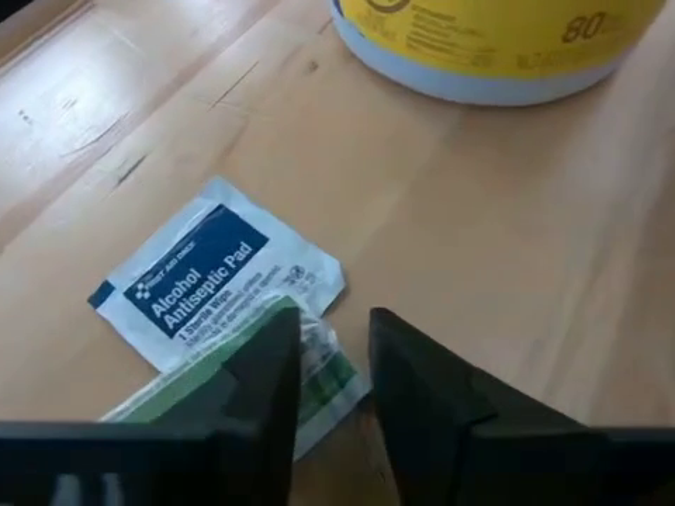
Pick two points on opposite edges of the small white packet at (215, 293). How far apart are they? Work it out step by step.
Actual size ≈ 4.8 cm
Opposite edges: (149, 360), (284, 225)
Size in pixels = sqrt((284 - 149)^2 + (360 - 225)^2) = 191 px
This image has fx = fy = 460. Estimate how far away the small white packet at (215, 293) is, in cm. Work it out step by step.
Depth = focal length * actual size / size in pixels = 460 * 4.8 / 191 = 11.6 cm
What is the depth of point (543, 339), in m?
0.102
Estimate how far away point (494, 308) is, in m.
0.106
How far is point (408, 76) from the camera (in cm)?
13.7
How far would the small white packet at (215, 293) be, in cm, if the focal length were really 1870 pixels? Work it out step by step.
Depth = focal length * actual size / size in pixels = 1870 * 4.8 / 191 = 47.0 cm
